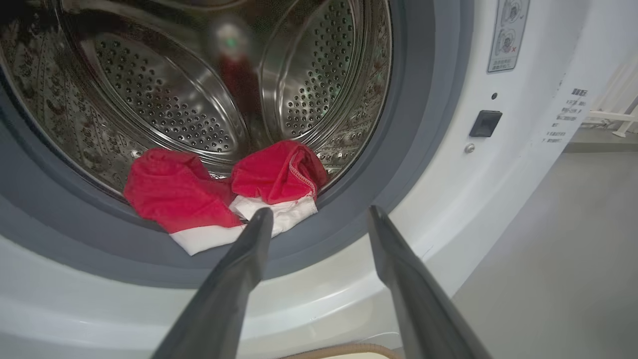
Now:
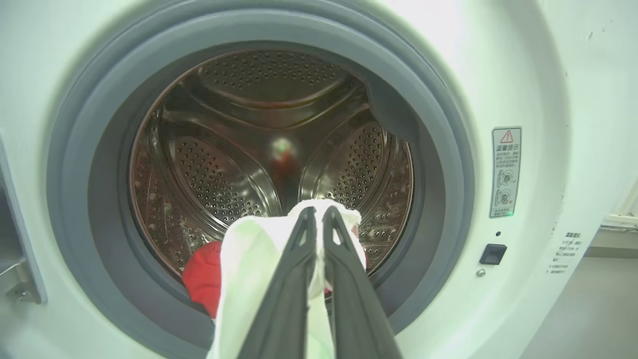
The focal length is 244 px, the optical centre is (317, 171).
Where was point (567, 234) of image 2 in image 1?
[573, 91]
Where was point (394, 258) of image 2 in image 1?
[369, 145]
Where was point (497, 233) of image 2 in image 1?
[493, 95]
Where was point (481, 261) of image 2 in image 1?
[471, 133]
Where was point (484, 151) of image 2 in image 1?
out of view
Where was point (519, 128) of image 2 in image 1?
out of view
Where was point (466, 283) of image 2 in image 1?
[452, 162]
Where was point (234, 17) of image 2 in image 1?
out of view
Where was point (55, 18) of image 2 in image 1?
out of view
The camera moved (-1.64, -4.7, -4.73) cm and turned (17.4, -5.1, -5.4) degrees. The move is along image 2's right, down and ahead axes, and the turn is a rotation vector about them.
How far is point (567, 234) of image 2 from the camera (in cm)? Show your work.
Same point in image 1: (573, 91)
Lens distortion: too large to triangulate
Depth: about 21.0 cm
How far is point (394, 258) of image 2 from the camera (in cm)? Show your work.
Same point in image 1: (369, 145)
Lens distortion: small
Corrected for the turn = (369, 145) rotated by (-17.4, 5.1, 5.4) degrees = (392, 226)
Disparity in y = 226 - 258 = -32 px
Pixels from centre = 226 - 171 = 55 px
Depth = (focal length * move down - pixels from centre * move ahead) / disparity = (244 * (-4.7) - 55 * (-4.73)) / (-32) = (-1146.8 - (-260.15)) / (-32) = -886.65 / (-32) = 27.7 cm
